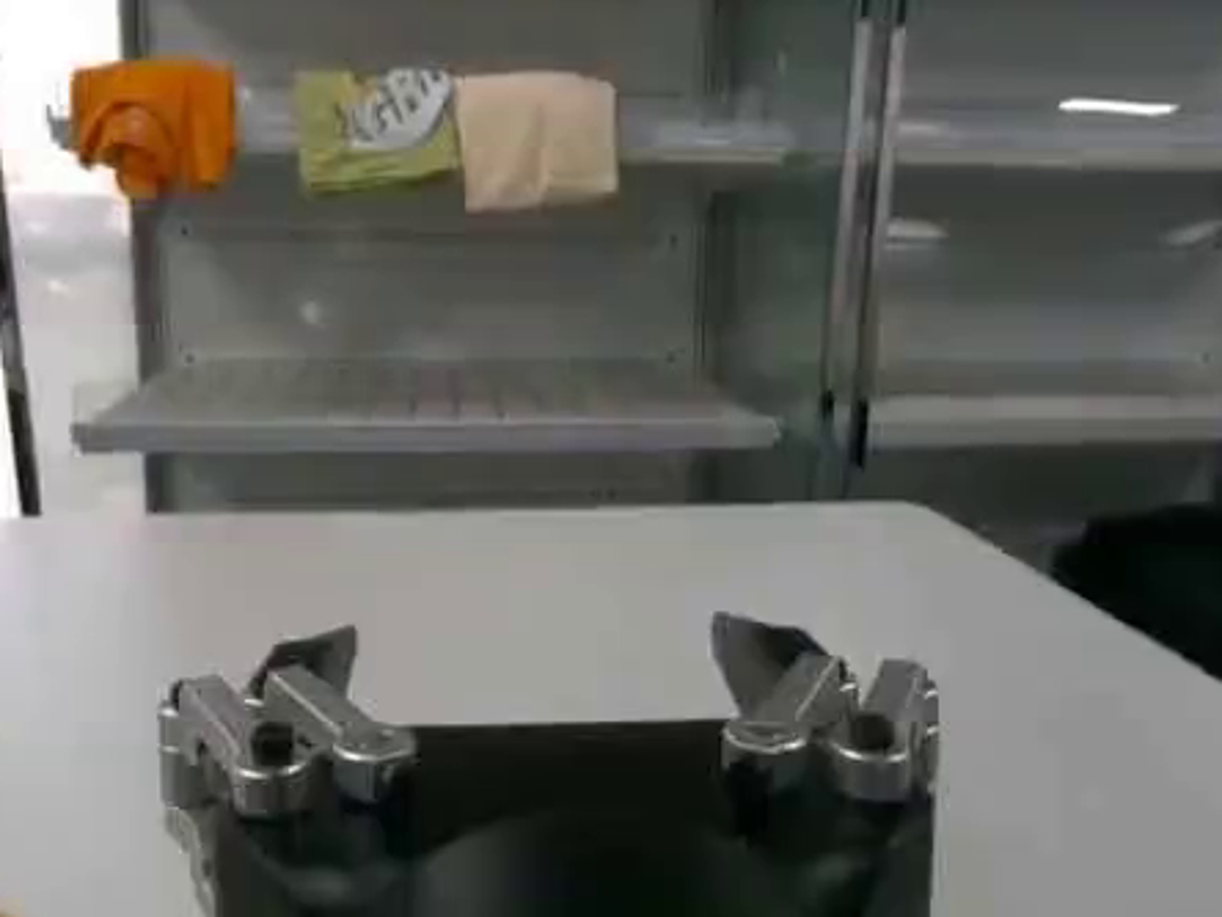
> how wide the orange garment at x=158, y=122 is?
The orange garment at x=158, y=122: about 8 inches.
